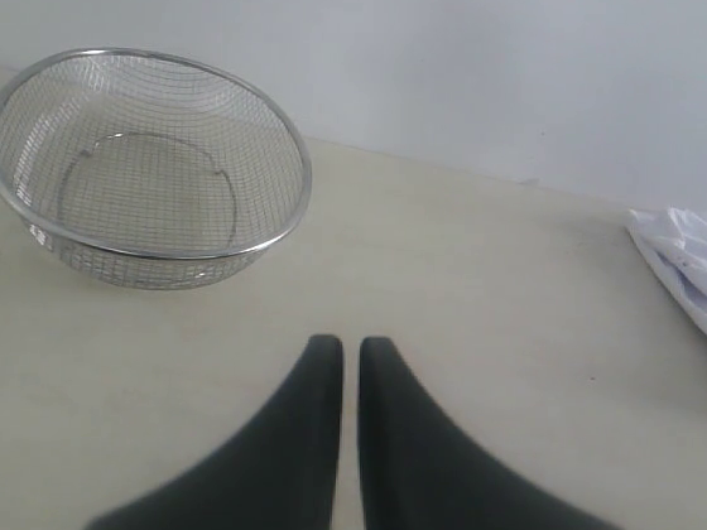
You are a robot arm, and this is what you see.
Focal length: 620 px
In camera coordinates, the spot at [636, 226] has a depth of 0.681m.
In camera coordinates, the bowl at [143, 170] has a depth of 0.520m.
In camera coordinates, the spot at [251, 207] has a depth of 0.508m.
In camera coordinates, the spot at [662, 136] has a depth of 0.702m.
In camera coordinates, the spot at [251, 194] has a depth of 0.519m.
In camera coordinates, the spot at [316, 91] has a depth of 0.647m.
